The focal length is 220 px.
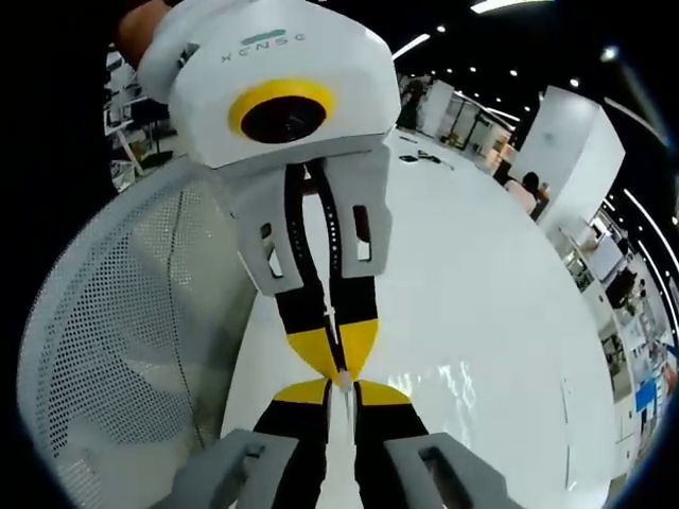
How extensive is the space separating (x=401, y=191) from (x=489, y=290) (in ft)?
1.03

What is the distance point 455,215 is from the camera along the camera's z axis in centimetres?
52.1

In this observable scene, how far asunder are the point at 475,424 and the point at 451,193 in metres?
0.66

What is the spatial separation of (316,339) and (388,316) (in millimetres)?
167

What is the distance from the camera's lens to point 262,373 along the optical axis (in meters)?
0.19

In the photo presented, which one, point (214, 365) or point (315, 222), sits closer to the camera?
point (214, 365)

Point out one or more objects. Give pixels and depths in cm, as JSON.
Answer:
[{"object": "table", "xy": [477, 286], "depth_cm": 35.0}]

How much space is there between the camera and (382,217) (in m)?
0.10

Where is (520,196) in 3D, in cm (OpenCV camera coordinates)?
(191.9, -79.9, 170.6)

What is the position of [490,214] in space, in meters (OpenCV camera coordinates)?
(0.527, -0.199, 0.636)

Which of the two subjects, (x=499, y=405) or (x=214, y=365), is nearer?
(x=214, y=365)

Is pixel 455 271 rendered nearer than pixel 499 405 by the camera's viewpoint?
No

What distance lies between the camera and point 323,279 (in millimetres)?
278

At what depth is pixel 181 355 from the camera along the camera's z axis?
15.3 cm

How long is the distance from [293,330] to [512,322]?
15.75 inches

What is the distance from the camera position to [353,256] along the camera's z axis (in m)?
0.10

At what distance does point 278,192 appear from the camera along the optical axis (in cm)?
9.2

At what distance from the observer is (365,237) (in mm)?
104
